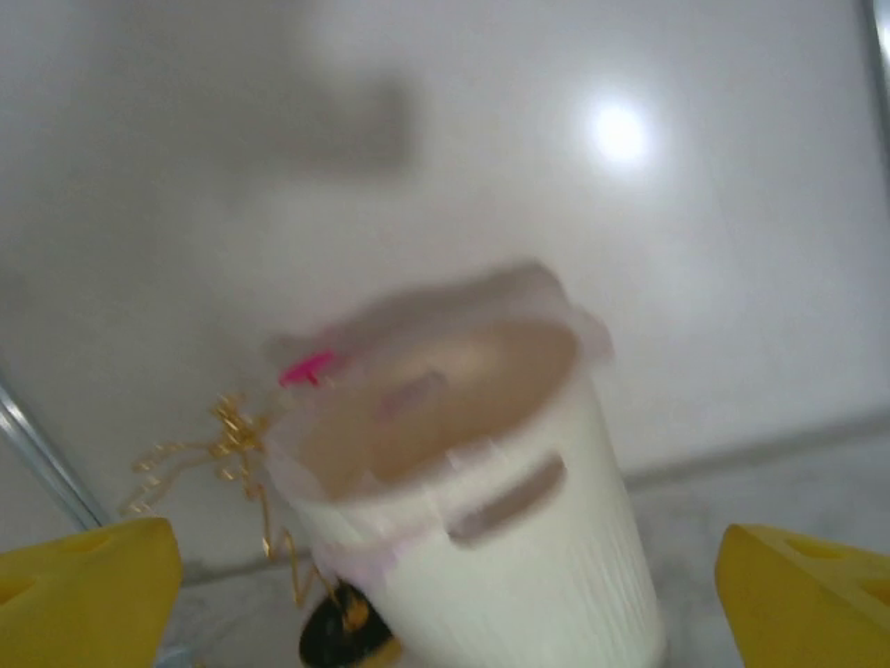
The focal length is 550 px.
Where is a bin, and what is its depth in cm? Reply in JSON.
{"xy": [473, 459], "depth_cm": 32.6}
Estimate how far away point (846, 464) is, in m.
0.587
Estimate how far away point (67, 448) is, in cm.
87.0
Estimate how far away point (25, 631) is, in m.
0.062
